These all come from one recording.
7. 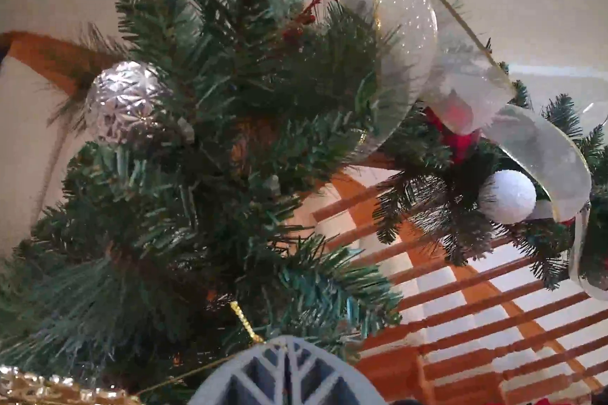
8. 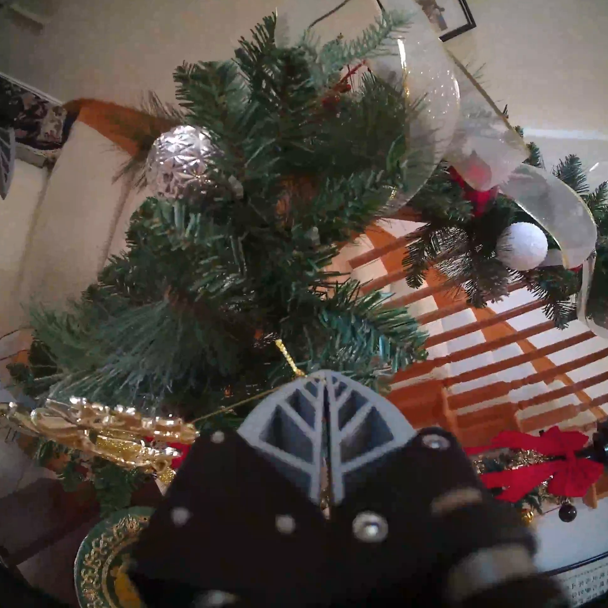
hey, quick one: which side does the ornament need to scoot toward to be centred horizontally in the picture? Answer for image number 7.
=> left
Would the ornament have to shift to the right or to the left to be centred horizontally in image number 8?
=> left
